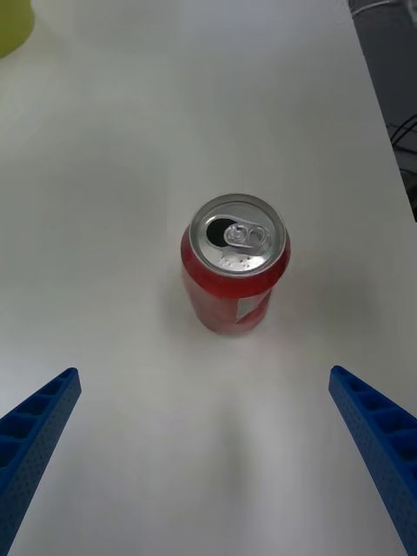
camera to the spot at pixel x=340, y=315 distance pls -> 12in
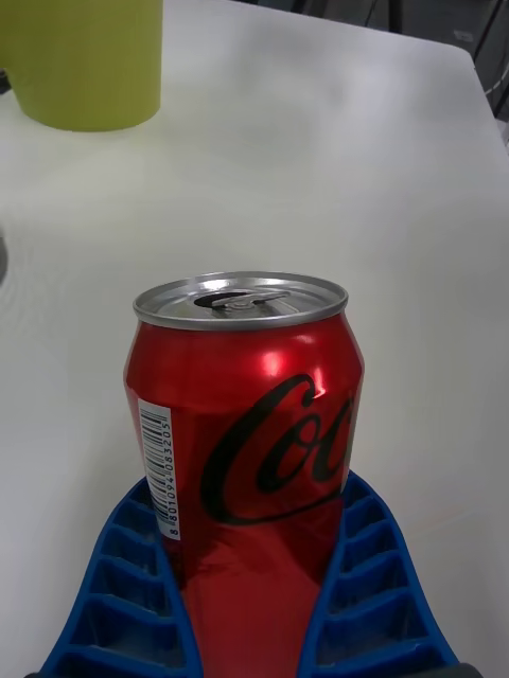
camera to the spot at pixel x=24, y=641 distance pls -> 7in
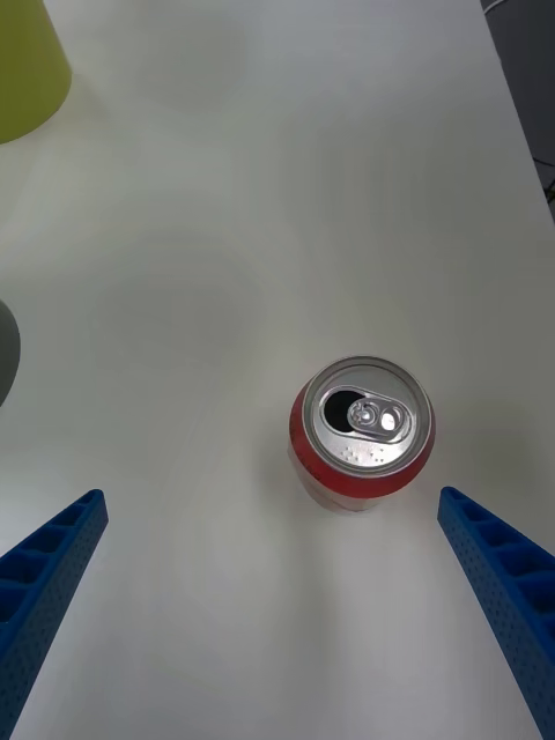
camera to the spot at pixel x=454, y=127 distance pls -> 16in
